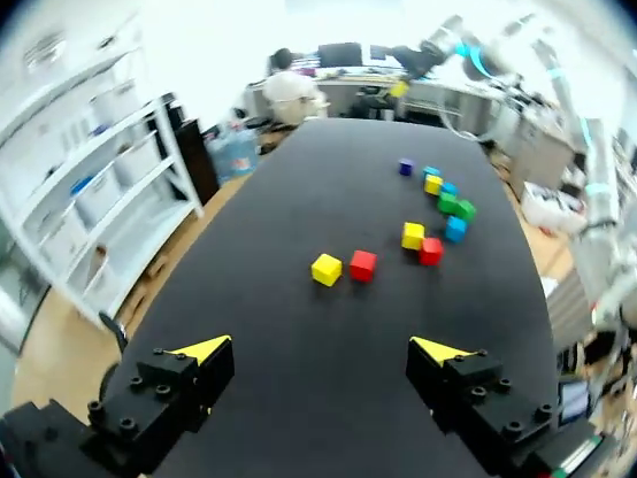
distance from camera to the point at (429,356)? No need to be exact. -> 8 centimeters.
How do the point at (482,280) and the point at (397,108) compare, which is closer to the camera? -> The point at (482,280).
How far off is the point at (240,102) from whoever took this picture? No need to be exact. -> 250 centimeters.
